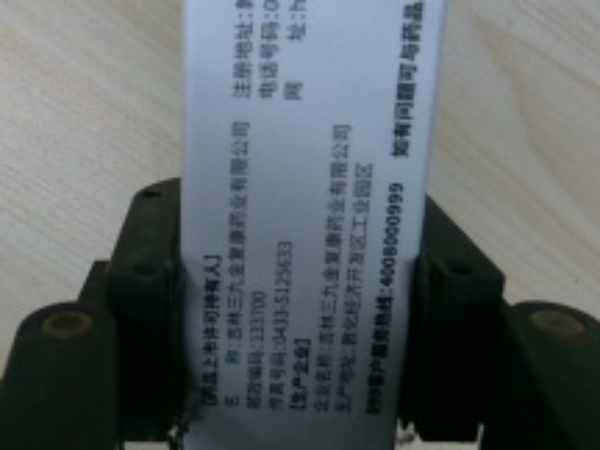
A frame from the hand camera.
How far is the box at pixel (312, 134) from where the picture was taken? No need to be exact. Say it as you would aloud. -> seven centimetres
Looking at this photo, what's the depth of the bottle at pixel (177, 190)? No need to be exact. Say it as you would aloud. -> not in the image
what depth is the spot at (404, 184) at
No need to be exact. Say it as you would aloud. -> eight centimetres
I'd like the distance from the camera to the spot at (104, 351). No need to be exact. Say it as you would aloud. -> six centimetres
